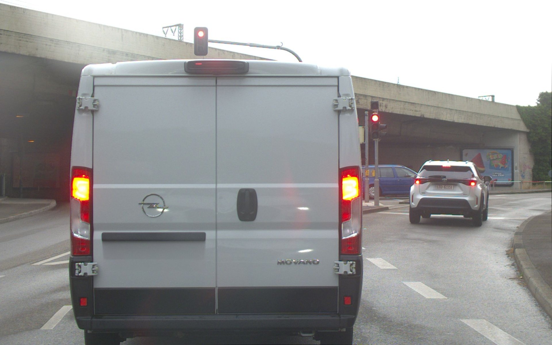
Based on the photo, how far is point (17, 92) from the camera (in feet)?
136

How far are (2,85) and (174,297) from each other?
113 ft

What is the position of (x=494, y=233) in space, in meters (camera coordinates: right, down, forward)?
(4.73, 1.38, 21.12)

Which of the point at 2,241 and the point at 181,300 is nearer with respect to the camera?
the point at 181,300

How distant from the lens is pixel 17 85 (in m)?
39.7

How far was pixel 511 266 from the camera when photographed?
1474 cm

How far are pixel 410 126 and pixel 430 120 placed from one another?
151 centimetres

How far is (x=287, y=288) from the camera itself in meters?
6.68

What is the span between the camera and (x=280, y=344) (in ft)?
22.1

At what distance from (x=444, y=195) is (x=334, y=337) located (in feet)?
56.3

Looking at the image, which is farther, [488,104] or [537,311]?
[488,104]

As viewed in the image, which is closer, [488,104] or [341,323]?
[341,323]

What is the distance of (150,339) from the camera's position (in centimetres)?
734

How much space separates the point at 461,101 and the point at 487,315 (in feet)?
179

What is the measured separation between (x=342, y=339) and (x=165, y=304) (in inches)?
47.9

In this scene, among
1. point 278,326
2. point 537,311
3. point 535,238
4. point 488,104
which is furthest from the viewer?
point 488,104

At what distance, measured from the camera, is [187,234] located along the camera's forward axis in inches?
263

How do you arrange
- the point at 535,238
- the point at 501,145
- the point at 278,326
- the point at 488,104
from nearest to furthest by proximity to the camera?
the point at 278,326 < the point at 535,238 < the point at 488,104 < the point at 501,145

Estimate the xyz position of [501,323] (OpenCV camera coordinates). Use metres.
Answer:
(2.21, 1.49, 9.54)

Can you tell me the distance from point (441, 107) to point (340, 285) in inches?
2186

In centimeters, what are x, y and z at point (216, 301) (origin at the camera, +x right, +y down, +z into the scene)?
(-39, 89, 666)

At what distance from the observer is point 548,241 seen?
1747 centimetres

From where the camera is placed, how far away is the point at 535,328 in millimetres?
9277
